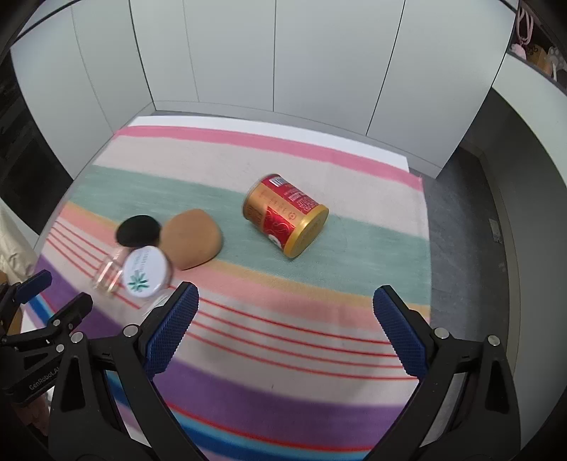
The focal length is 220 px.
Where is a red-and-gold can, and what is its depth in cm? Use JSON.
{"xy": [285, 215], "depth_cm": 18.1}
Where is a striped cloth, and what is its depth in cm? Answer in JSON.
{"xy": [248, 394], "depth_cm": 14.7}
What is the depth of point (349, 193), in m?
0.26
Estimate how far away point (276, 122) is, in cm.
105.8
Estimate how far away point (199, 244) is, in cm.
20.4
